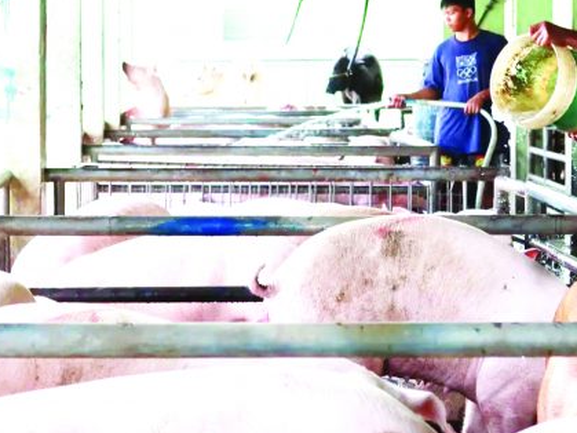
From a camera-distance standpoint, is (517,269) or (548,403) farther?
(517,269)

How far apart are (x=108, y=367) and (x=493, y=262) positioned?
48.1 inches

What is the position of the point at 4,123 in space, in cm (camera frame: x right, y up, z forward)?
(-133, 44, 536)

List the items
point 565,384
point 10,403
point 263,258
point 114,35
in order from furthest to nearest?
point 114,35 → point 263,258 → point 565,384 → point 10,403

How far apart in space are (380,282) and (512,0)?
5076mm

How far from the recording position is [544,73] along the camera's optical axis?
3.35 metres

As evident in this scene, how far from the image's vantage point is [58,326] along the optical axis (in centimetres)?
170

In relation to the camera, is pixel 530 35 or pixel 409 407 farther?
pixel 530 35

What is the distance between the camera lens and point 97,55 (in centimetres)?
842

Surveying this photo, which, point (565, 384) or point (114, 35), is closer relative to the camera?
point (565, 384)

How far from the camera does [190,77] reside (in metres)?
17.7

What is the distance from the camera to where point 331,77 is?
40.7ft

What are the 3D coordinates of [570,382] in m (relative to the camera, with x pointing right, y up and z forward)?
(0.60, -0.35, 2.44)

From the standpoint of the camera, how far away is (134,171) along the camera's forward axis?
15.0 feet

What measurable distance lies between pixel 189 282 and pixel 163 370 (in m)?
1.46

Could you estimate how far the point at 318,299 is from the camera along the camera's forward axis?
3273mm

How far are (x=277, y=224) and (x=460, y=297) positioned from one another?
22.1 inches

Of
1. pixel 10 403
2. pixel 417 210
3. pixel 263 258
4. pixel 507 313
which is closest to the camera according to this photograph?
pixel 10 403

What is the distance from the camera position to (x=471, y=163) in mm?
6636

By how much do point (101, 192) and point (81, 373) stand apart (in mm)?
3949

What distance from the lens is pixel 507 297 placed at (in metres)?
3.16

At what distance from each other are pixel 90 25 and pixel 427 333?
715 cm

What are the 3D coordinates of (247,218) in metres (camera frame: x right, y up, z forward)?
(-0.12, -0.01, 3.28)
